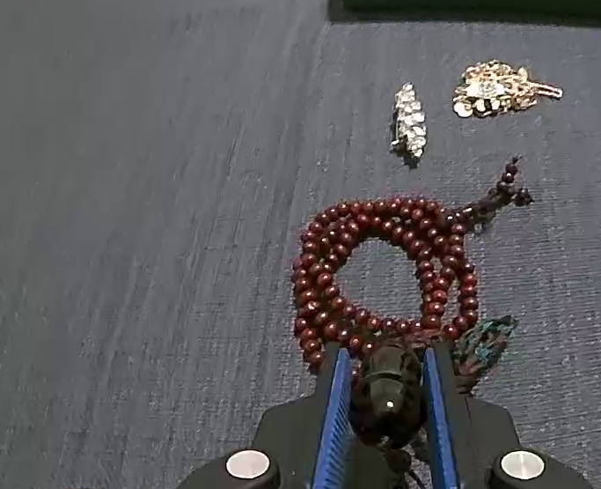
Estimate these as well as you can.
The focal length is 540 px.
(1) Please compute the straight-line distance between pixel 15,212 and pixel 479,191. (in cm) Tell me briefly.
Solution: Pixel 15,212 and pixel 479,191 sit about 21.0 cm from each other.
(2) What is the distance between the camera and pixel 15,212 (cm)? Tell me briefly.
Solution: In camera coordinates, pixel 15,212 has a depth of 23.6 cm.
(3) Checking: how far is pixel 80,12 from my camera right now (cm)? Tell me briefly.
Solution: The image puts pixel 80,12 at a depth of 33.5 cm.
(4) From the camera's point of view, how much farther is pixel 76,156 than pixel 479,191 (cm)? Answer in a sentence.
Solution: In this image, pixel 76,156 is behind pixel 479,191 by roughly 4.8 cm.
